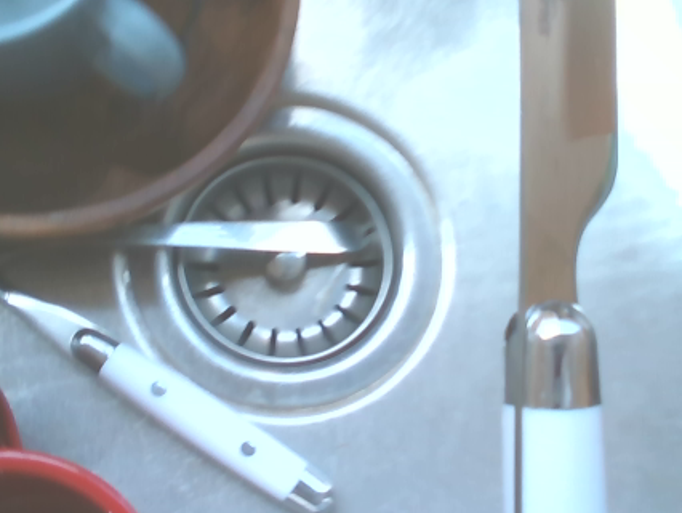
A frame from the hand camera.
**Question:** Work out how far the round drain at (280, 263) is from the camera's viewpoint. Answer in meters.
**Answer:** ~0.353 meters

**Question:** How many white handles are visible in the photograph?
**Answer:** Two

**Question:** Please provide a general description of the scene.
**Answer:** The photograph shows the inside of a metal sink viewed from above, with a slotted strainer at its drain. Utensils lie on the sink floor, and a brown dish holding a blue-grey object occupies the upper left. Red rounded rims are partly visible at the lower left.

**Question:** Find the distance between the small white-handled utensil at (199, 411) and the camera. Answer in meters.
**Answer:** ~0.317 meters

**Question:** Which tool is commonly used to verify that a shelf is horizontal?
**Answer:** A spirit level

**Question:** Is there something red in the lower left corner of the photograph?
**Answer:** Yes, there is.

